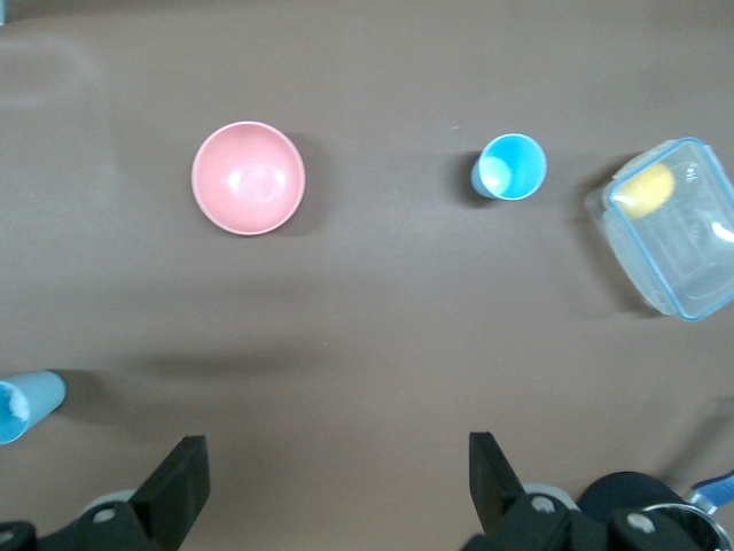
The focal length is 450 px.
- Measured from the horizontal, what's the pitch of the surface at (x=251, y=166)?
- Approx. 14 deg.
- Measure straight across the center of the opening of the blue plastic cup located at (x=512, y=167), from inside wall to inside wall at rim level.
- Approx. 0.069 m.
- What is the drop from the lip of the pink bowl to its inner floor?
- Approx. 0.040 m.
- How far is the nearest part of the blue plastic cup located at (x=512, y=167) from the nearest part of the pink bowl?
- Approx. 0.204 m.
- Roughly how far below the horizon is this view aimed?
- Approx. 86 deg.
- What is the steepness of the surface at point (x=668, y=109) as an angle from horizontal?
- Approx. 0 deg.
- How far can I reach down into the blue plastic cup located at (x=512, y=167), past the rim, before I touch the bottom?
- Approx. 0.079 m.
